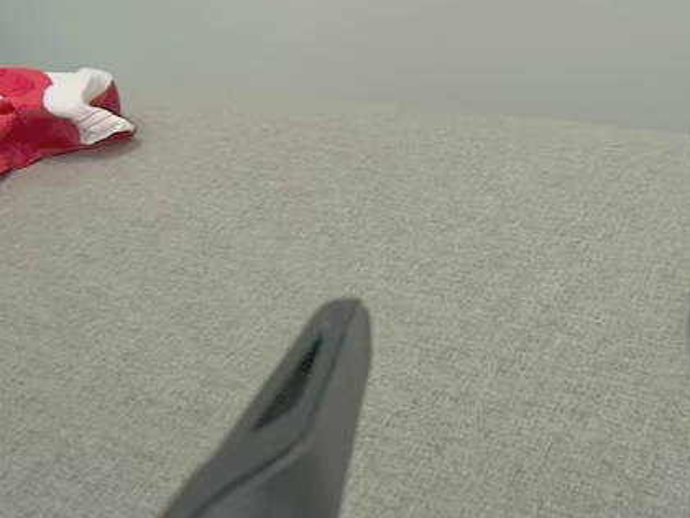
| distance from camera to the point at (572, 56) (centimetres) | 72.8 |
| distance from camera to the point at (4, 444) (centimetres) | 29.3 |
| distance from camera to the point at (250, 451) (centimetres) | 8.5 |
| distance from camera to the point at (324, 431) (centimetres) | 8.9 |
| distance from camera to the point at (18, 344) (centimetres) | 33.9 |
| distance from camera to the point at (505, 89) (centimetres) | 79.0 |
